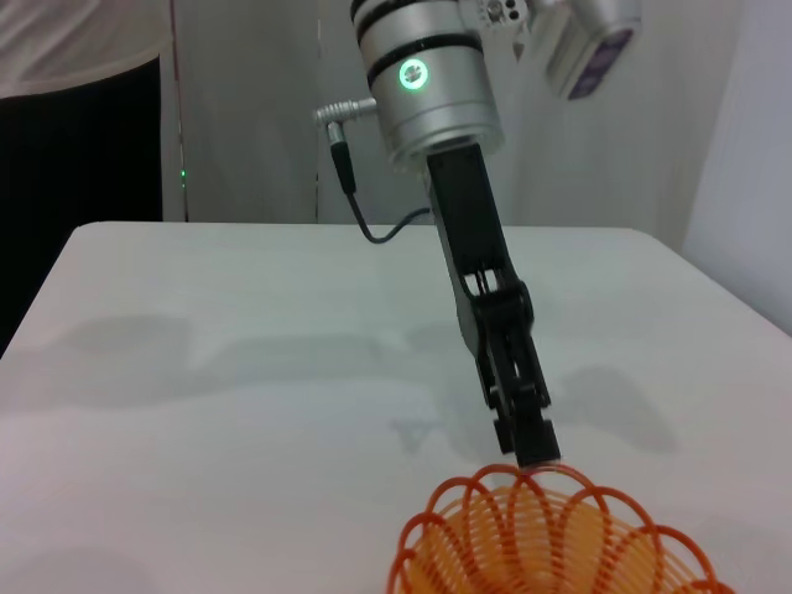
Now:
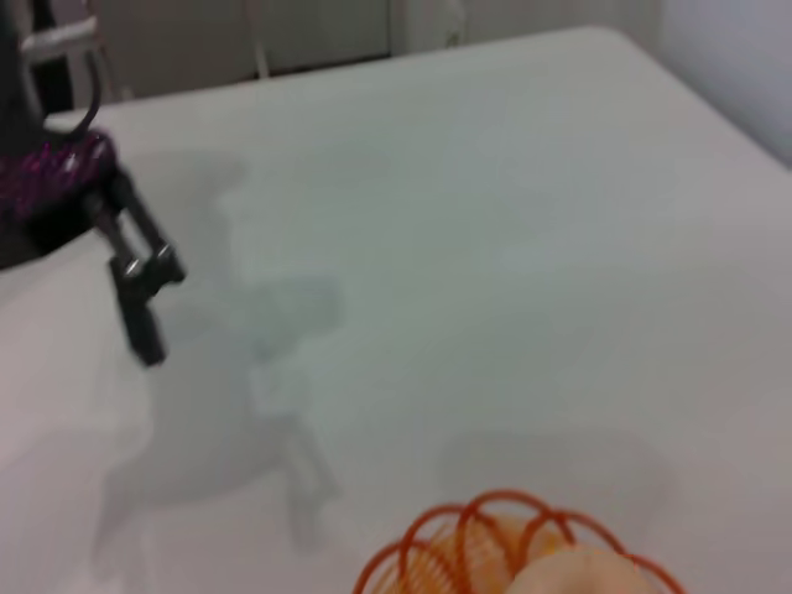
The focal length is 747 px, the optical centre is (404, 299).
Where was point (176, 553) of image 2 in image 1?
[252, 509]
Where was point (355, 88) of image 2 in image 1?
[430, 235]
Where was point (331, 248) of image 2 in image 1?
[400, 331]
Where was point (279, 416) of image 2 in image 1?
[347, 433]
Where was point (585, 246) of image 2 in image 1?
[617, 364]
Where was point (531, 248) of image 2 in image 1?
[570, 357]
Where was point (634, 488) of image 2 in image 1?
hidden
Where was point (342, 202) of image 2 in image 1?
[412, 304]
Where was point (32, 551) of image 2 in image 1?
[131, 488]
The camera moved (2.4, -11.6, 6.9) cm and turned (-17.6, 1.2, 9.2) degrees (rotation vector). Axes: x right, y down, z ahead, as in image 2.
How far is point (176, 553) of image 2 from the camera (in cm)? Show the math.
In image 1: (252, 509)
Lens distortion: small
Corrected for the turn = (252, 509) rotated by (17.6, -1.2, -9.2) degrees = (258, 297)
Parallax in y = 297 − 553 = -256 px
Pixels from centre = 297 − 299 = -2 px
Depth = (focal length × move down − pixels from centre × move ahead) / parallax = (747 × (-11.6) − (-2) × 6.9) / (-256) = (-8665.2 − (-13.8)) / (-256) = -8651.4 / (-256) = 33.8 cm
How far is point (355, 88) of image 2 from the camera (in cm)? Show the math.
In image 1: (430, 235)
Lens distortion: small
Corrected for the turn = (430, 235) rotated by (17.6, -1.2, -9.2) degrees = (385, -12)
Parallax in y = -12 − 88 = -100 px
Pixels from centre = -12 − 299 = -311 px
Depth = (focal length × move down − pixels from centre × move ahead) / parallax = (747 × (-11.6) − (-311) × 6.9) / (-100) = (-8665.2 − (-2145.9)) / (-100) = -6519.3 / (-100) = 65.2 cm
